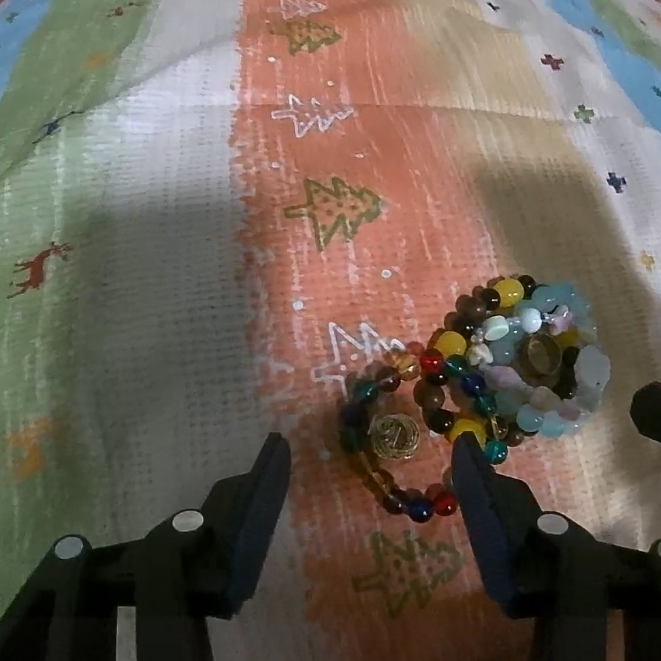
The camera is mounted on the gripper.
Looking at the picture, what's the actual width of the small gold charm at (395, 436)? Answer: about 2.0 cm
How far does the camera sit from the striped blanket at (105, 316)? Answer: about 14.5 cm
